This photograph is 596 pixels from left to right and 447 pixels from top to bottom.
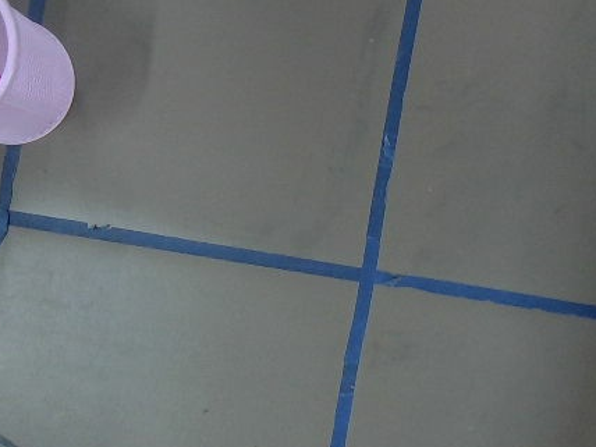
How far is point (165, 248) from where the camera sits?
17.36 inches

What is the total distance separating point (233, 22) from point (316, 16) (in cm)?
5.6

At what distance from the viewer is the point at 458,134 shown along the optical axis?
17.30 inches

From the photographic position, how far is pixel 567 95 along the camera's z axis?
1.440ft

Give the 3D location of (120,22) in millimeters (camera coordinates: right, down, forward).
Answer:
(-117, -132, 437)

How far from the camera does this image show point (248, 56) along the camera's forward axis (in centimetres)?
43.8

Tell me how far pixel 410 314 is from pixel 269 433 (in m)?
0.13

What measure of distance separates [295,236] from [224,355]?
95mm

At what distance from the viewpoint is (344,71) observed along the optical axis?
1.438 feet

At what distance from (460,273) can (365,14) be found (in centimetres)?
18.9

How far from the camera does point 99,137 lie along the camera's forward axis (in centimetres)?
43.9

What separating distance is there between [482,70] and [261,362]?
252 mm

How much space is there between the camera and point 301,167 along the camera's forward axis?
1.443 feet

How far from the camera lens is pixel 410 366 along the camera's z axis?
44.3 centimetres

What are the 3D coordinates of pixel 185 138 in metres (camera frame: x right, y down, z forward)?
(-0.075, -0.057, 0.439)

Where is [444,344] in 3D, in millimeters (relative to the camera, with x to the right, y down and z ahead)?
(103, 85, 443)

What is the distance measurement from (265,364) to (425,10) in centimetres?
26.6

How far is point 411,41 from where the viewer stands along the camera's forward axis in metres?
0.44
